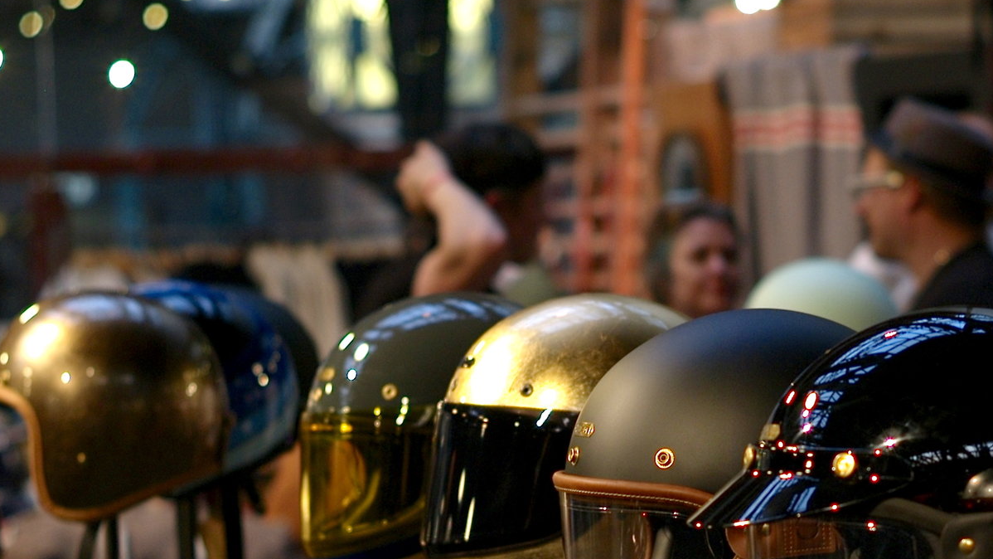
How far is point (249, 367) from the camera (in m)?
2.89
